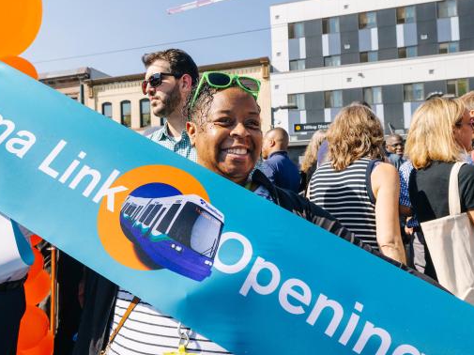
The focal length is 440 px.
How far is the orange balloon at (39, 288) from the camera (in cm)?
309.0
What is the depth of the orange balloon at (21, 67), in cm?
285.9
